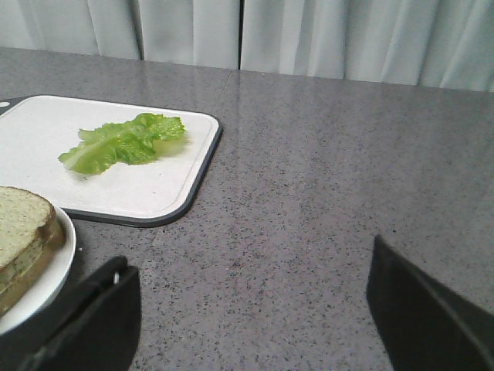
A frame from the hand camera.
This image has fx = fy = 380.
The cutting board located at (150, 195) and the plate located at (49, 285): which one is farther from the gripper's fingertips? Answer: The cutting board
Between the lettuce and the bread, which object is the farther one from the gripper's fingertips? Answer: The lettuce
